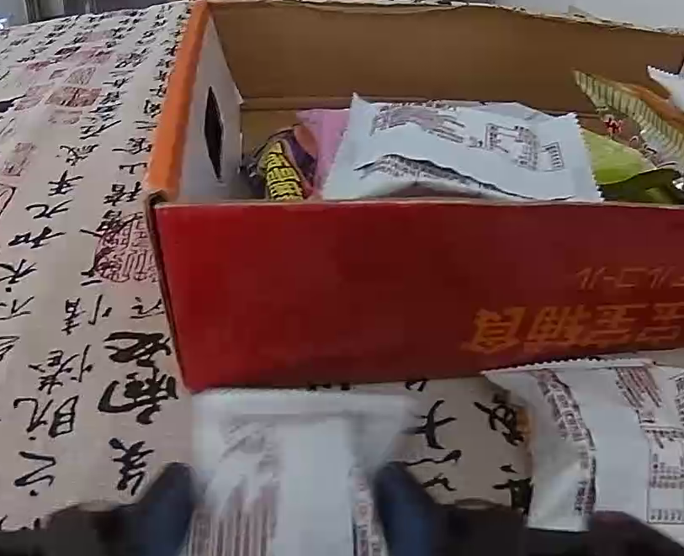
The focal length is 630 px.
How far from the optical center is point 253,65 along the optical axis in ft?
1.13

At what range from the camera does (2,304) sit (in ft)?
0.71

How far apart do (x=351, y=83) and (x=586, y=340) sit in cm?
22.6

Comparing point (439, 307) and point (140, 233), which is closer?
point (439, 307)

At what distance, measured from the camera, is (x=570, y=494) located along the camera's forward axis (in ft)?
0.45

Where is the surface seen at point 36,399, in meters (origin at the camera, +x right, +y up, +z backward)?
(-0.098, -0.038, -0.183)

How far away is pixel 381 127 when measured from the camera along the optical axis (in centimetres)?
19.6

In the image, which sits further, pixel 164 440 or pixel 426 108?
pixel 426 108

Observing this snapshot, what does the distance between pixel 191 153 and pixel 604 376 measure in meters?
0.14

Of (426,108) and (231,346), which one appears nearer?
(231,346)

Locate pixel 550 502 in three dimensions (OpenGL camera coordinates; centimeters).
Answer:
(5.0, -5.2, -13.7)

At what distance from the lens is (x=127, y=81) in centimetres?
40.8

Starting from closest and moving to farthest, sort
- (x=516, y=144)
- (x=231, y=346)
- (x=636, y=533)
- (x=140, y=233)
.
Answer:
(x=636, y=533)
(x=231, y=346)
(x=516, y=144)
(x=140, y=233)

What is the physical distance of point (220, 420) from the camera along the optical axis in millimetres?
148

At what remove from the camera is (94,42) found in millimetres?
500

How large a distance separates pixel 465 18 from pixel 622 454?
27.7 centimetres

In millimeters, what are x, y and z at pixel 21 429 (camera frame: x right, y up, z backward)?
(-98, -46, -172)

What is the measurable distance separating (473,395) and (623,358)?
0.183ft

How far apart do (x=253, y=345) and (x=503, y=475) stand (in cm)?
8.1

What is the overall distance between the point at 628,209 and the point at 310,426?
10.3cm

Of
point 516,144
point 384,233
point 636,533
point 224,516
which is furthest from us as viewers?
point 516,144

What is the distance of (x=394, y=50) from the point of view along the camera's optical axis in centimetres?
35.0

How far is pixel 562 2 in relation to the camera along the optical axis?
1.53m
